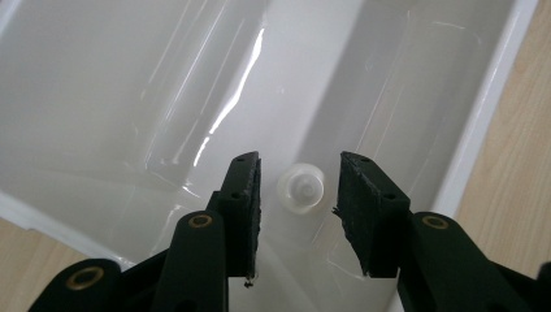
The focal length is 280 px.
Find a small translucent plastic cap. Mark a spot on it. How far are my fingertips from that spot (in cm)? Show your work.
Where the fingertips would meet: pixel (299, 174), depth ≈ 11.4 cm
Small translucent plastic cap: pixel (300, 180), depth ≈ 22.1 cm
Ahead = object depth - fingertip depth = 22.1 - 11.4 = 10.7 cm
Right of the fingertips ≈ 1.0 cm
Down from the fingertips ≈ 1.1 cm
Straight-line distance = √(ahead² + right² + down²) = √(10.7² + 1.0² + 1.1²) = 10.8 cm
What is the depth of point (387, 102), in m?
0.23
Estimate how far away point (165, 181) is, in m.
0.23
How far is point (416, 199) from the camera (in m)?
0.22
